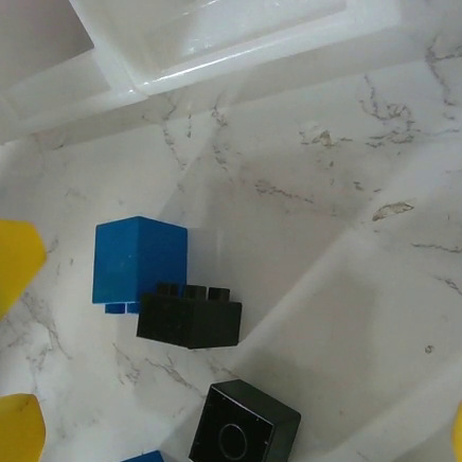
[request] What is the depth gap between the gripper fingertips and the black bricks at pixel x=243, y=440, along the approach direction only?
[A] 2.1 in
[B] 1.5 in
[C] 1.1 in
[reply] B
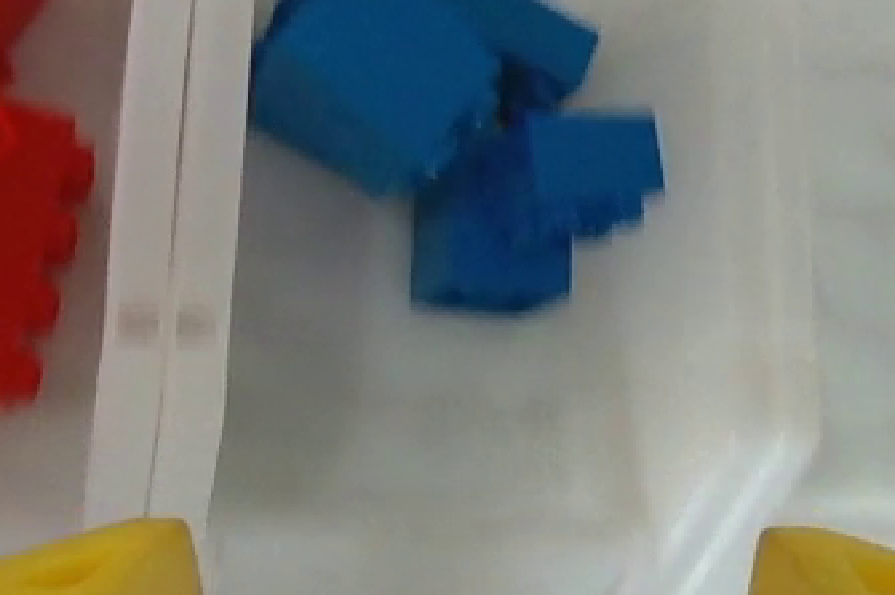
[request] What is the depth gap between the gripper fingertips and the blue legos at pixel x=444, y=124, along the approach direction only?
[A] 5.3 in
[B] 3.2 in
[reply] A
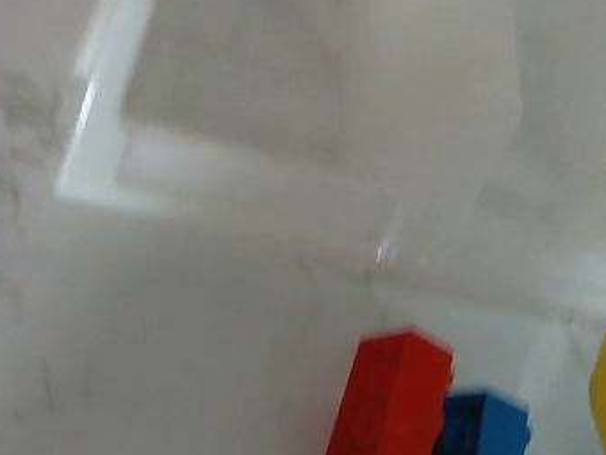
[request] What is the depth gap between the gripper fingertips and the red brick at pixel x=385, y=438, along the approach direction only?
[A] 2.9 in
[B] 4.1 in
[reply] A
